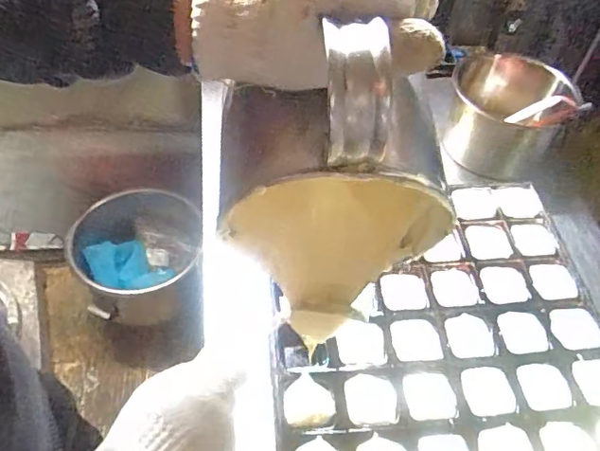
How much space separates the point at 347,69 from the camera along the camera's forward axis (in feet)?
0.83

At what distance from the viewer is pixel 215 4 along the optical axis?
27.7cm

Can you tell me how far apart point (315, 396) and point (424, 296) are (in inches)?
7.19

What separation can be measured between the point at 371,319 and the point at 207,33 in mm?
402

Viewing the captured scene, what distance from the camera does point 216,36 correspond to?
0.928 feet

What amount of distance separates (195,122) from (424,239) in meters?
2.44

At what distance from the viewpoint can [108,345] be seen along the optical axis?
1.38 meters

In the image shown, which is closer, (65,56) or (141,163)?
(65,56)

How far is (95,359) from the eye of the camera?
1.36 metres

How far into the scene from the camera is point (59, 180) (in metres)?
2.61

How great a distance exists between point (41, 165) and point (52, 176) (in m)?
0.08

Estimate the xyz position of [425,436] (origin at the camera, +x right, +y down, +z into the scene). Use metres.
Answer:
(0.125, 0.209, 0.529)

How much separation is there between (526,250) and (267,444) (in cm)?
39.8

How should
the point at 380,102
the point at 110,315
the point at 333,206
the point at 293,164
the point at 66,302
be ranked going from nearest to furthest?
the point at 380,102, the point at 293,164, the point at 333,206, the point at 110,315, the point at 66,302

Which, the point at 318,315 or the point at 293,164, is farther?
the point at 318,315

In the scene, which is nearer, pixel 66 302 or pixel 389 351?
pixel 389 351

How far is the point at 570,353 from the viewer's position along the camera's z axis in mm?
590

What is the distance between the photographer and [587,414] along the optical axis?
0.55 metres

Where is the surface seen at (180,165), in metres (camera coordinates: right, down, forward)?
(-0.607, -0.305, 2.702)

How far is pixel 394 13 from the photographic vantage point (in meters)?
0.27

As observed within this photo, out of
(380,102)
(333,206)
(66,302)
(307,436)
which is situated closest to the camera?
(380,102)

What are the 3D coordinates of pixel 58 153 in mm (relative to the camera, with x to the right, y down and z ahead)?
(-1193, -353, 2628)

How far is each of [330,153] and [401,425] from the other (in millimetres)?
360
